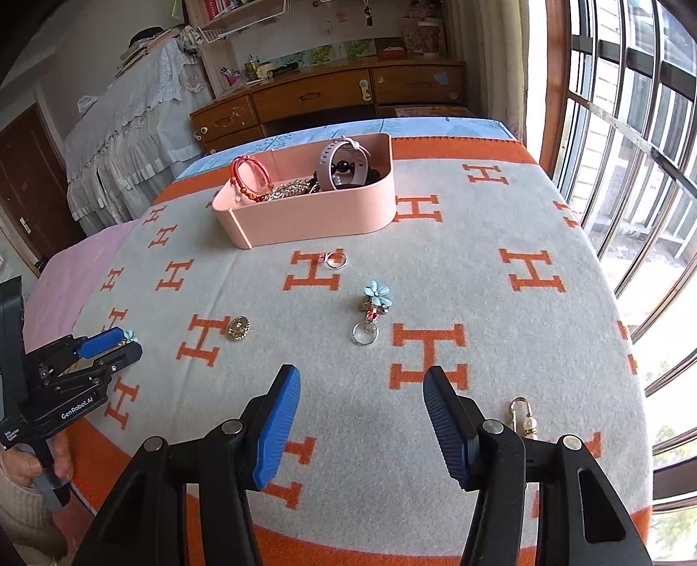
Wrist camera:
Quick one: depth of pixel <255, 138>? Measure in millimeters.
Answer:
1105 mm.
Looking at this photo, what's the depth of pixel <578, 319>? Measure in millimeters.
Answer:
153 mm.
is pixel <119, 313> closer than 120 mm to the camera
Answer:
No.
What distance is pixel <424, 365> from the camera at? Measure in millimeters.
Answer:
161 mm.
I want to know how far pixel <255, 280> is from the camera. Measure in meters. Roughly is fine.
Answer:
0.24 m.
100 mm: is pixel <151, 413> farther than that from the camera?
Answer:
Yes.
